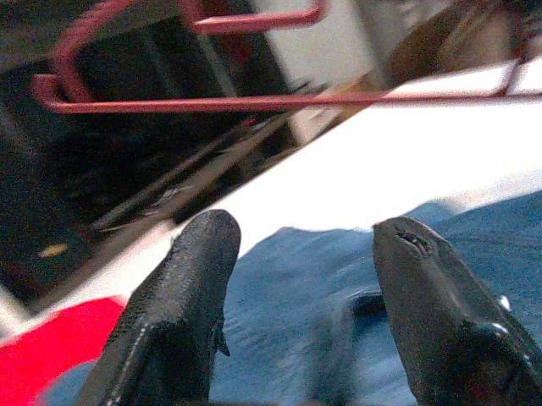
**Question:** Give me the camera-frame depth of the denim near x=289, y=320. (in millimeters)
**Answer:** 201 millimeters

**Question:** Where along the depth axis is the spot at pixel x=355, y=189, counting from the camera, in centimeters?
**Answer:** 48.5 centimeters

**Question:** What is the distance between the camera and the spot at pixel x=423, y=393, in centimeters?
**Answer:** 7.0 centimeters

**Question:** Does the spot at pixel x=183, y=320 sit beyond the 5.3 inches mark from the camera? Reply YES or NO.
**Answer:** NO

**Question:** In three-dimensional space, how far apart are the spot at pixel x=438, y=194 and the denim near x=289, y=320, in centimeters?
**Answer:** 25.5 centimeters

